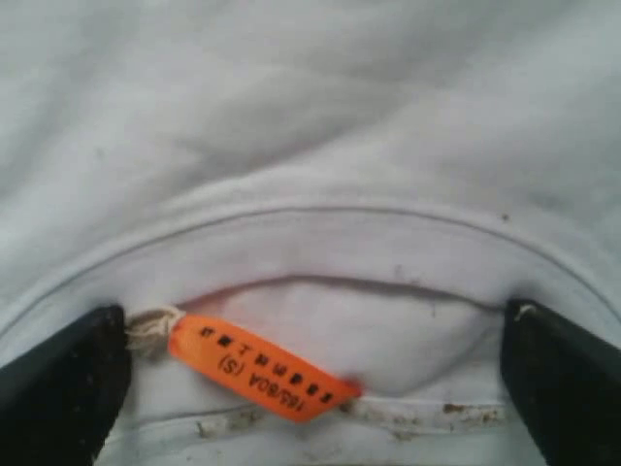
Q1. Between pixel column 163, row 370 and pixel column 230, row 79, which is at greater depth? Tell me briefly.
A1. Pixel column 163, row 370 is further away.

Q2. please estimate depth for the orange tag seen at column 257, row 367
Tell me briefly.
A2. It's about 111mm away.

Q3. Pixel column 546, row 141 is how far from the camera? Tell me briefly.
A3. Looks like 107mm.

Q4. Looking at this photo, what's the depth of pixel column 407, row 102? Tell me briefly.
A4. 104mm.

Q5. At what distance from the camera does pixel column 203, row 333 appear? Tell me briefly.
A5. Estimated at 110mm.

Q6. What distance is pixel column 501, row 254 from the camera at? Tell me briefly.
A6. It's 116mm away.

